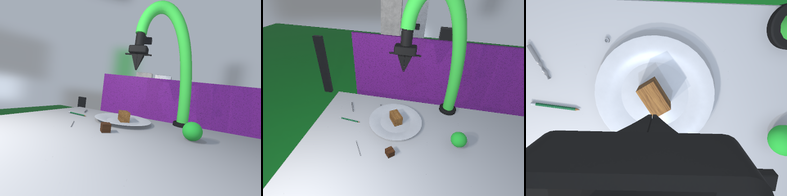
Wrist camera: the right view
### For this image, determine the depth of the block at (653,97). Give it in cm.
38.5 centimetres

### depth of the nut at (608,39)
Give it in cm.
39.7 centimetres

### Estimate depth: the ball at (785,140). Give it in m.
0.389 metres

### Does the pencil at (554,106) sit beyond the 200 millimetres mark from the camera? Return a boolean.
true

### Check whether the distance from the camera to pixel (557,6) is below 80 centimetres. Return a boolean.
true

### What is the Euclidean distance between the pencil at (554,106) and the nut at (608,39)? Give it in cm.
20.0 centimetres

